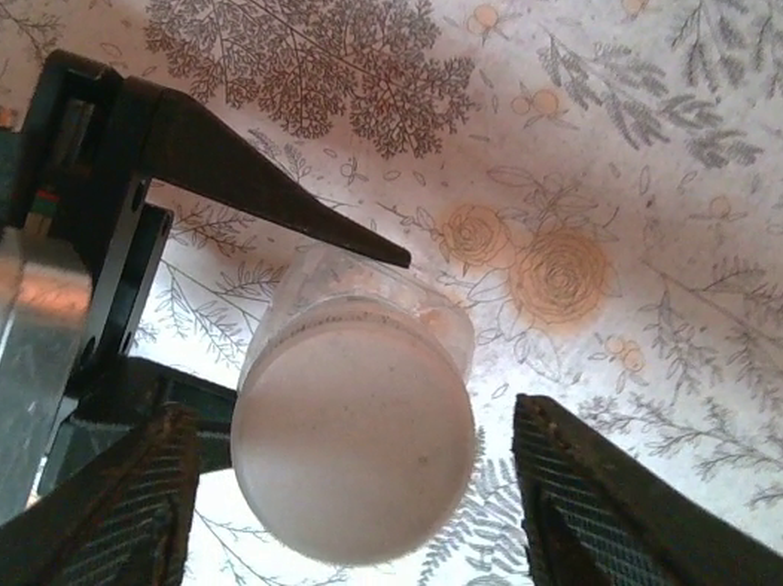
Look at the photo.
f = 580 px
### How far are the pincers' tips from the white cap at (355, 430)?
Approximately 0.7cm

